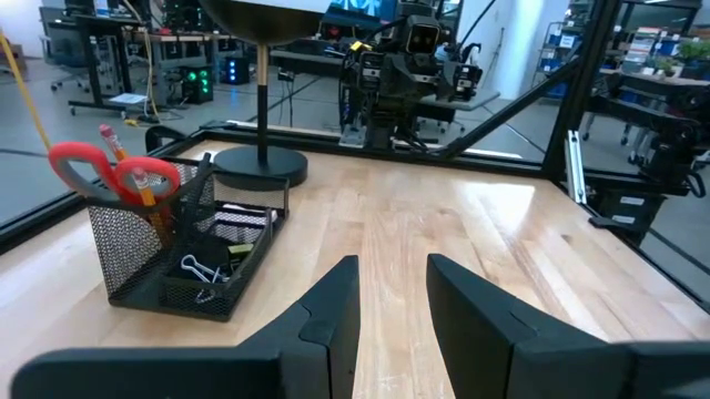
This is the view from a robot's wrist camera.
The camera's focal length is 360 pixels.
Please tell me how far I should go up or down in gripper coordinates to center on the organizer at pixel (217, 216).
The up/down offset of the organizer at pixel (217, 216) from the tool axis, in the gripper frame, is 8.5cm down.

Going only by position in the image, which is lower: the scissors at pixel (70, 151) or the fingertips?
The fingertips are lower in the image.

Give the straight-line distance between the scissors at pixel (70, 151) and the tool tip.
The gap from the gripper tips to the scissors at pixel (70, 151) is around 21.6cm.

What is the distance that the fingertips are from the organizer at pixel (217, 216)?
The separation between the fingertips and the organizer at pixel (217, 216) measures 30.5cm.

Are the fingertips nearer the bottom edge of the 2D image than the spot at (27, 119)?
Yes.

